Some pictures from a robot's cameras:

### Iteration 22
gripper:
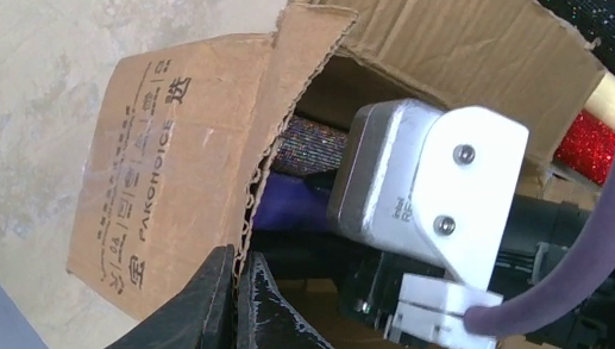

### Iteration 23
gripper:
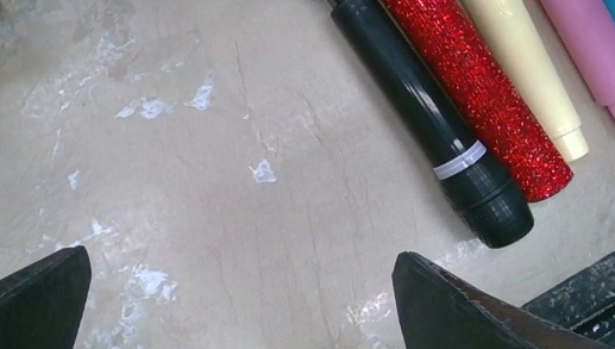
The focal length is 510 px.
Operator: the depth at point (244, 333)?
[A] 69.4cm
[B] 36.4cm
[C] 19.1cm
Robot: B
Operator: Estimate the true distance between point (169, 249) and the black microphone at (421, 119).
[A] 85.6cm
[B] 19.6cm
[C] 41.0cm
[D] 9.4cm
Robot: B
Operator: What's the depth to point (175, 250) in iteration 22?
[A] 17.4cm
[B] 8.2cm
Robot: A
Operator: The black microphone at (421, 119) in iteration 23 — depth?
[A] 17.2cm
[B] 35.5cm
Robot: B
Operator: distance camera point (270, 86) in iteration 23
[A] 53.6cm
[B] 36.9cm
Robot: B
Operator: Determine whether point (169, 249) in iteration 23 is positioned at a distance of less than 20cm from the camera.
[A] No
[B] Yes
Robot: A
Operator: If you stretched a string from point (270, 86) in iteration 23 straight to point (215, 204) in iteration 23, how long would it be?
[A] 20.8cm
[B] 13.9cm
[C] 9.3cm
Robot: C
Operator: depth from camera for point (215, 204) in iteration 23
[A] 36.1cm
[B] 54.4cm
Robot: A
